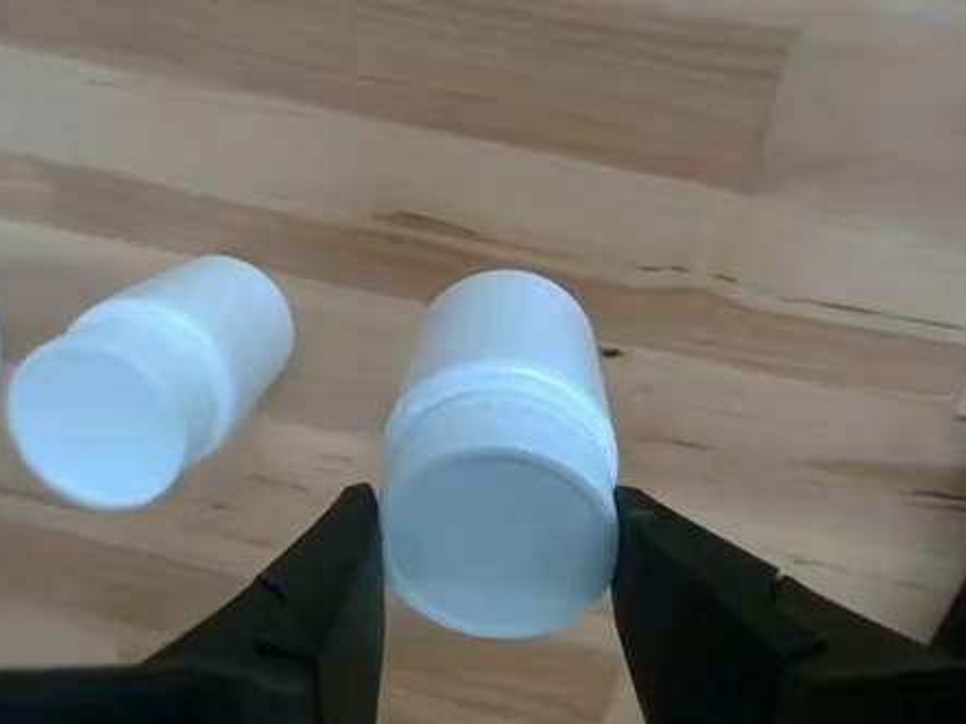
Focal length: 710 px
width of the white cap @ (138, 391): 0.04 m.
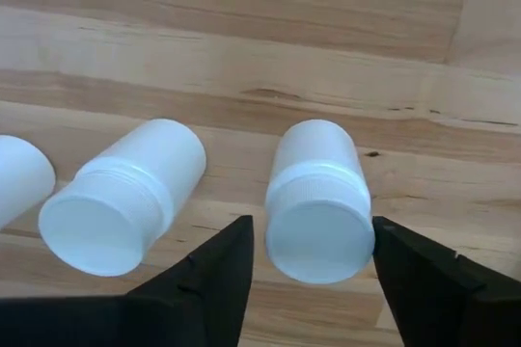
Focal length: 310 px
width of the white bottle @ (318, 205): 0.03 m.
